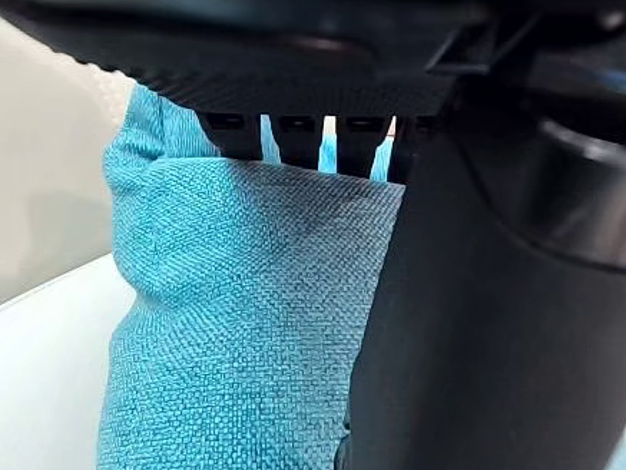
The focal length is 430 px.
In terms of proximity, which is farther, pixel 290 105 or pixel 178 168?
pixel 178 168

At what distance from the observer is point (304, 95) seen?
0.216ft

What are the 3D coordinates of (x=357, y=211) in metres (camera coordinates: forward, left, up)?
(0.113, -0.012, 0.006)

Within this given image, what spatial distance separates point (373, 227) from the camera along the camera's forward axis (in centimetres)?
11.1

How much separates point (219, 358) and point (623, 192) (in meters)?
0.09

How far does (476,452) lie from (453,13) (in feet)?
0.16

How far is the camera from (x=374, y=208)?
0.11 m

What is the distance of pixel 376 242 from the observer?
0.11 m

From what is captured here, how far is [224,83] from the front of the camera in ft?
0.21

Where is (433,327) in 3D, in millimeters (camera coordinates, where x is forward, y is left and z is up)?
(51, -15, -11)

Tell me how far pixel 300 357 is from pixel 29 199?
0.21 metres

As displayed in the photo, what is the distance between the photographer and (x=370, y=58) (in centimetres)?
5.2

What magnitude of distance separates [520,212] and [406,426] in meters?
0.03

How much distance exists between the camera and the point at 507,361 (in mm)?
45

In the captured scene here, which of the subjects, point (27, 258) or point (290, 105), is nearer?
point (290, 105)

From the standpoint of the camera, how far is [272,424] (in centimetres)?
9.3

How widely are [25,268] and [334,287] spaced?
202 millimetres

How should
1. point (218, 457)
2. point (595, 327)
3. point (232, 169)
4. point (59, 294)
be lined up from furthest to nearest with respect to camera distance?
point (59, 294)
point (232, 169)
point (218, 457)
point (595, 327)

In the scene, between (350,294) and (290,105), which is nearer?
(290,105)

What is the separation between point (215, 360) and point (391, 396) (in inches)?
2.12

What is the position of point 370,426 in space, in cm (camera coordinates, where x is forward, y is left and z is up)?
(6.3, -0.8, -2.8)

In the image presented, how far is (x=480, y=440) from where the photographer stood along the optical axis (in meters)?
0.05

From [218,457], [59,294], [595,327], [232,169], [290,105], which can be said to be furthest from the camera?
[59,294]
